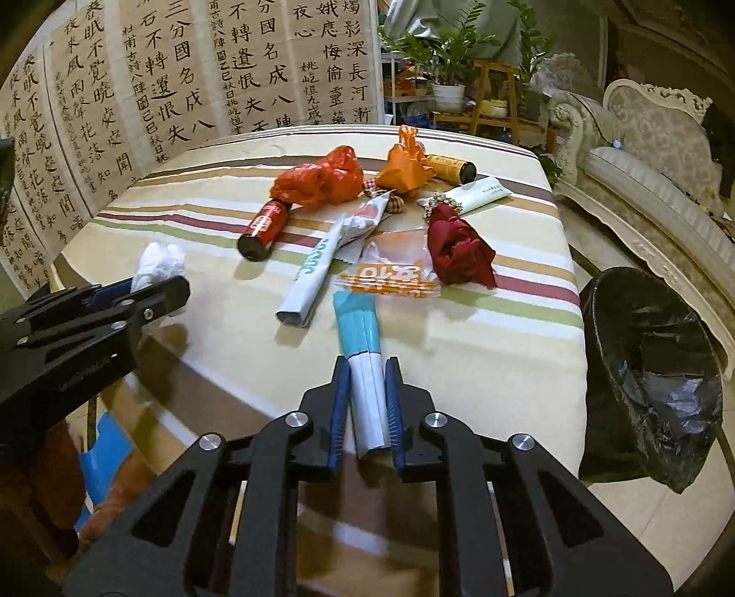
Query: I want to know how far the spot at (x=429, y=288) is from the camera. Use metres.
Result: around 0.138 m
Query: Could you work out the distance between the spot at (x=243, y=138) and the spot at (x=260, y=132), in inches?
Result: around 1.7 in
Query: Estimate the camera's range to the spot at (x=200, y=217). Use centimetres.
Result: around 25.5 cm
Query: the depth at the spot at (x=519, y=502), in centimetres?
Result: around 4.9 cm
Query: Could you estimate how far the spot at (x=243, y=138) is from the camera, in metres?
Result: around 0.487 m
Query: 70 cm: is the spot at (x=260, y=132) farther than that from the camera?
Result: no
